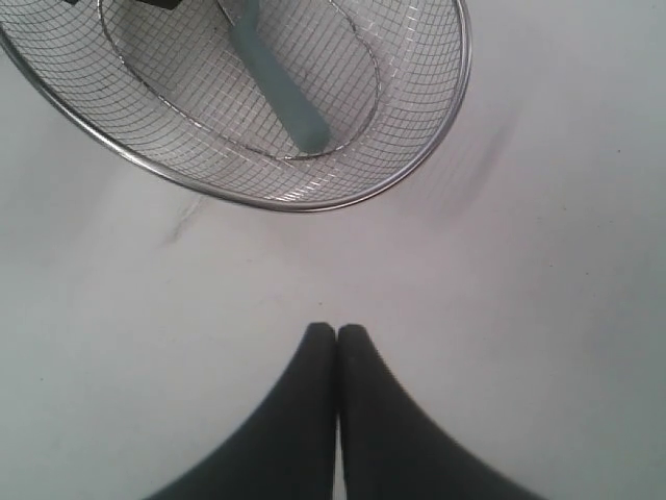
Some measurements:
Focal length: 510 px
(1) What's the depth to the surface at [316, 366]? (in inches) Round it. Leave out the unit.
Solution: 4
(2) Tell me the distance from the camera to the surface at [376, 39]. (in inches) Round it. Leave out the unit.
Solution: 14
(3) I need the actual distance from the surface at [212, 420] to the surface at [410, 381], not the on-screen one. (in inches) Round it. Leave out the unit.
Solution: 5
